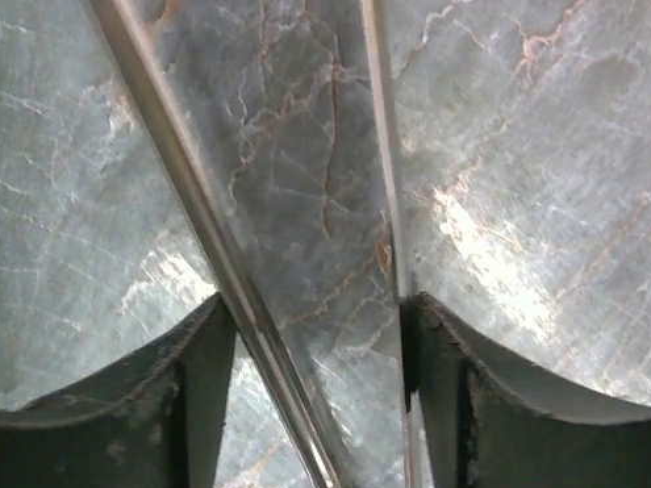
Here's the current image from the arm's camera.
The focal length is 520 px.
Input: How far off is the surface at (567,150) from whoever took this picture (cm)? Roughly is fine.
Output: 14 centimeters, roughly.
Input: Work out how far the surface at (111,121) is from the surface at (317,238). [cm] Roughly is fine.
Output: Just about 7 centimeters.
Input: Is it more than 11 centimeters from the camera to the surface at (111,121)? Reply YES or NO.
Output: YES
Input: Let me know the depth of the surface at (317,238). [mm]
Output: Depth: 151 millimeters.
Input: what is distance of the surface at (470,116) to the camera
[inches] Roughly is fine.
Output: The depth is 6 inches.
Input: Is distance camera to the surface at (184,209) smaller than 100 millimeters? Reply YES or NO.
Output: NO
